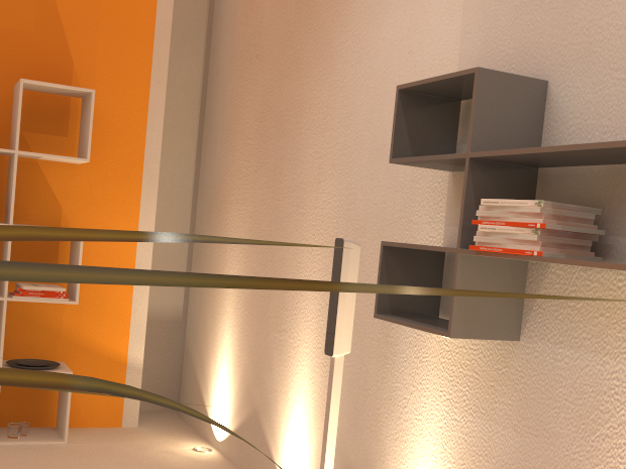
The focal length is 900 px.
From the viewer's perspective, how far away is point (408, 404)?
327cm

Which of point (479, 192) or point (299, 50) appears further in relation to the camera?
point (299, 50)

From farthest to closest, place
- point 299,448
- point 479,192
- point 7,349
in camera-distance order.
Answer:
1. point 7,349
2. point 299,448
3. point 479,192

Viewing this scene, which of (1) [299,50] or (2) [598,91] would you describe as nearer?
(2) [598,91]

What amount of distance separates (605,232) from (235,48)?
3.55 meters

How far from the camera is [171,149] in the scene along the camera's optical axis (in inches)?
242

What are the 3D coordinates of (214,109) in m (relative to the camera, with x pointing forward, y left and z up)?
(5.83, 0.63, 0.80)

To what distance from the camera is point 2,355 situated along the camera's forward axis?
16.1ft

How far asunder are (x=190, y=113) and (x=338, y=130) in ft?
7.79

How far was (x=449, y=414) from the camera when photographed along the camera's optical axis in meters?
3.01

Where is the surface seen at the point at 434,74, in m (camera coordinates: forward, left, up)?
(3.32, -0.45, 0.59)

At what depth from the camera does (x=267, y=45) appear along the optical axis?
5.02 metres

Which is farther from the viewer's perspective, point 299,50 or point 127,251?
point 127,251

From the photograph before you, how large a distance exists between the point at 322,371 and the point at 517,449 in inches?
56.8

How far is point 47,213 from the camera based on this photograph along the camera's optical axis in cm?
536

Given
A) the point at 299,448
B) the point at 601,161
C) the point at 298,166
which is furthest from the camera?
the point at 298,166

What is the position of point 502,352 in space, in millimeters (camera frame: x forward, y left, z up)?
(2774, -593, -370)

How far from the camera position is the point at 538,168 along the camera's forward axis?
8.86 ft

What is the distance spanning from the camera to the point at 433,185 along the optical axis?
10.7ft

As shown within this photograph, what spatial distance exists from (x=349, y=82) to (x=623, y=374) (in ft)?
6.86

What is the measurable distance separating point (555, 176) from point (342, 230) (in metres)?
1.43

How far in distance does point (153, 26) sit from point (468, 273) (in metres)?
3.56

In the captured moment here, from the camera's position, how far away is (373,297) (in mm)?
3602
